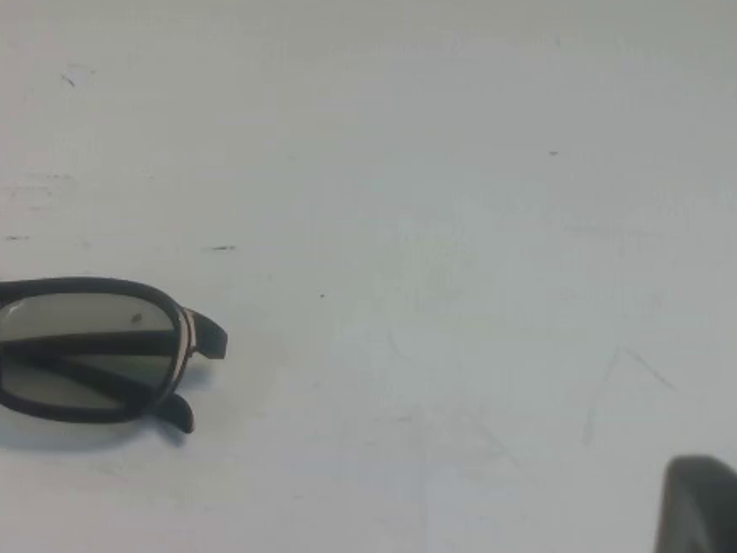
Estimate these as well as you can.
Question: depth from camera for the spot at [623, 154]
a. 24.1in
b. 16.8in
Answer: b

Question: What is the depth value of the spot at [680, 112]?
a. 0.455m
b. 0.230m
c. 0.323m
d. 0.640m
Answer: a

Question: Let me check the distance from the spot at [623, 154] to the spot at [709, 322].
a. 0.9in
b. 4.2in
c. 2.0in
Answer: b

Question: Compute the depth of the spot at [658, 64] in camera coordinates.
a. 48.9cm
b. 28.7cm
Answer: a

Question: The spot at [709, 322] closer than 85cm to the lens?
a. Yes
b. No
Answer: a

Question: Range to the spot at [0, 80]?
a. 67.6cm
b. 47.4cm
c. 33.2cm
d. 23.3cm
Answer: b

